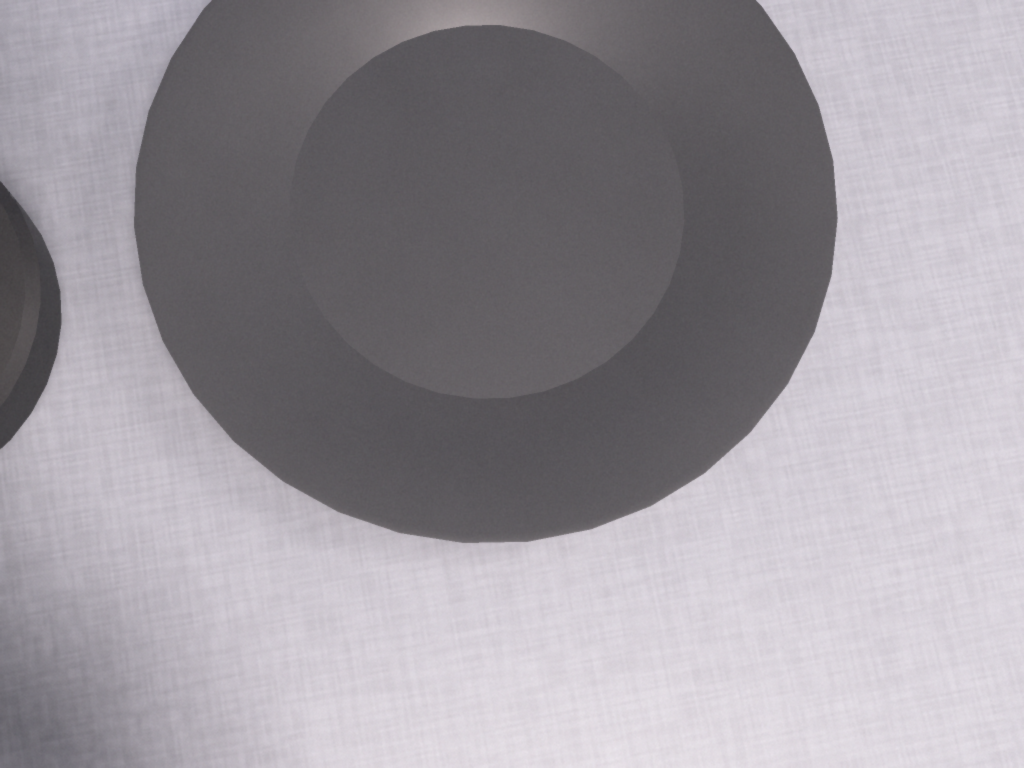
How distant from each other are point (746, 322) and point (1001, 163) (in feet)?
0.393

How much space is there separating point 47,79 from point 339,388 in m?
0.161

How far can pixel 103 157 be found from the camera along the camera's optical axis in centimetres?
54.6

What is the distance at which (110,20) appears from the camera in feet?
1.832

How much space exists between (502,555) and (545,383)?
0.062 meters

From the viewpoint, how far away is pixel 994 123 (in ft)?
1.841

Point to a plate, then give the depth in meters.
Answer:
(485, 247), 0.539 meters

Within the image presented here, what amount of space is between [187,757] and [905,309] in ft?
0.965

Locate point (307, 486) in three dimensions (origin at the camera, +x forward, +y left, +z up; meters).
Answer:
(0.504, 0.068, -0.034)

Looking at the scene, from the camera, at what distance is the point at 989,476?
530 millimetres

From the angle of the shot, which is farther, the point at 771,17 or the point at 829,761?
the point at 771,17

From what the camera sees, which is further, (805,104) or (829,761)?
(805,104)

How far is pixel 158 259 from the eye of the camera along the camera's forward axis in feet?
1.709

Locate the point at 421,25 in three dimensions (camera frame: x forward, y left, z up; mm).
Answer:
(557, 33, 132)

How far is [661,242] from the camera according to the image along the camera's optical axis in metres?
0.542

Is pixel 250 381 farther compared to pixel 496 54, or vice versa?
pixel 496 54

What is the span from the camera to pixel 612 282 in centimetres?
53.8

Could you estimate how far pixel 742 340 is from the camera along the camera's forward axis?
525 millimetres
